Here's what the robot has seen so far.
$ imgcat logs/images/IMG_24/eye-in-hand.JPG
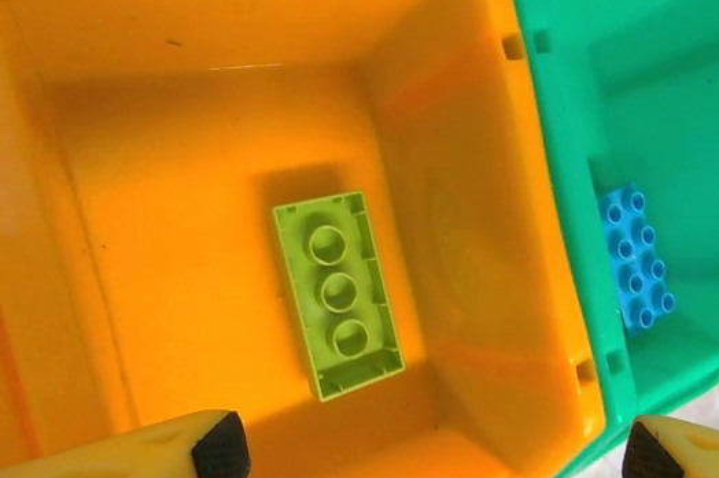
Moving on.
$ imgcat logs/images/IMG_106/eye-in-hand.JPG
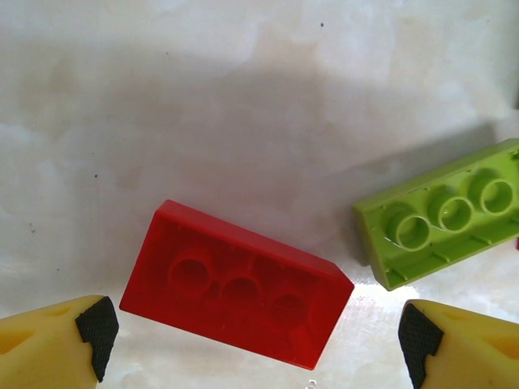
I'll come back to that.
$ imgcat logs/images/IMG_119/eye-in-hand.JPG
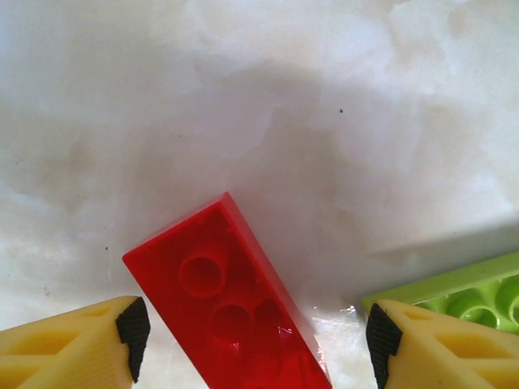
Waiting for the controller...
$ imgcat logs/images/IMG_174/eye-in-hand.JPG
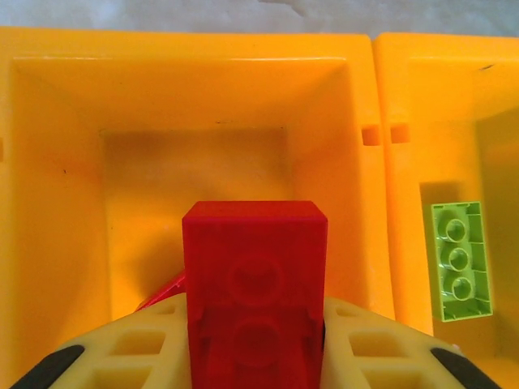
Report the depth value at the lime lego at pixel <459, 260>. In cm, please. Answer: Around 17.9 cm.
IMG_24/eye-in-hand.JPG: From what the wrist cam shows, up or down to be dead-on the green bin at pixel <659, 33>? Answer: Needs to go up.
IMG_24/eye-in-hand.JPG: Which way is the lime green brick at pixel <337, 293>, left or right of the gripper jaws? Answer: From what I can see, left.
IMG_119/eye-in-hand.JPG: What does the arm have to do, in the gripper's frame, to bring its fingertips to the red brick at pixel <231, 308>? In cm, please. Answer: To get to the red brick at pixel <231, 308>: 0.7 cm to the left, 0.5 cm up and 0.3 cm back.
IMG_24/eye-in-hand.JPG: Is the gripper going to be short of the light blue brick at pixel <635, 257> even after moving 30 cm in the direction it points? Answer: nope
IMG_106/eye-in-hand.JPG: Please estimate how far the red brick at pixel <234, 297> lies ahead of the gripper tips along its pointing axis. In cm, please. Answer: 0.7 cm or so.
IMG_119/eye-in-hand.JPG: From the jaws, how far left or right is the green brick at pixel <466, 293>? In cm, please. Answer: About 6.6 cm to the right, I think.
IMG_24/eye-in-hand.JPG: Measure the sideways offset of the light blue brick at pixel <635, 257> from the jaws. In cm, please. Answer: Looks like 8.8 cm to the right.
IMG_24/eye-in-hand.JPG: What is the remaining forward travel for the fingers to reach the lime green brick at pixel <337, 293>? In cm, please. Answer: The lime green brick at pixel <337, 293> is 8.7 cm ahead.
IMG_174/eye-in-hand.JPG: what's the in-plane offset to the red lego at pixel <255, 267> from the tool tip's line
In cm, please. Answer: Correction is 0.0 cm to the left and 2.9 cm up.
